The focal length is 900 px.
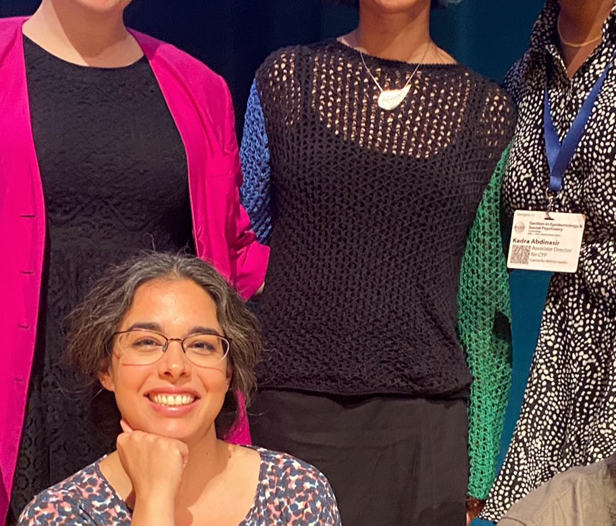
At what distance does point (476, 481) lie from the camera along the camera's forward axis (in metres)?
1.77

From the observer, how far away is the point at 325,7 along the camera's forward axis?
93.1 inches

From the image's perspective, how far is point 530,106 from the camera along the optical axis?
1.76m

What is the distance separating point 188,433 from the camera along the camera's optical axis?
1.26 meters

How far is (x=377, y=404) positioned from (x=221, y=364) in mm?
425

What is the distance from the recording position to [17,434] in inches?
57.7

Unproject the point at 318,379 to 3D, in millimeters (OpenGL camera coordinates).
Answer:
(16, -207, -1606)

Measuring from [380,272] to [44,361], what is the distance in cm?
61

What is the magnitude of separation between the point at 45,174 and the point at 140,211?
0.17m

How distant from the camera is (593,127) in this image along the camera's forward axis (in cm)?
161

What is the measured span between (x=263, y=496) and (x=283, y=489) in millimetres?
32

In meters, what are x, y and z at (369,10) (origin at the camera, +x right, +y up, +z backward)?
(0.11, 0.46, -1.69)

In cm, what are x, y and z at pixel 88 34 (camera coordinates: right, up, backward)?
(-38, 39, -154)

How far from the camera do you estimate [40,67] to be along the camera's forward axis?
150 cm

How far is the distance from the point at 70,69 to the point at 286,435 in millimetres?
746

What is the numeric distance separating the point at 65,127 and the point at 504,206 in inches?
32.9

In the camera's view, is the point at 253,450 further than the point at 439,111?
No

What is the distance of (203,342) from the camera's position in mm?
1292

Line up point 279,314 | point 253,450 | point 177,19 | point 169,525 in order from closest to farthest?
point 169,525 < point 253,450 < point 279,314 < point 177,19

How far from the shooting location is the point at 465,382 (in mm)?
1687

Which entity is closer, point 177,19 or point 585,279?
point 585,279

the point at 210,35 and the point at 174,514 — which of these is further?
the point at 210,35

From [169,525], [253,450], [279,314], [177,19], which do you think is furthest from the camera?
[177,19]
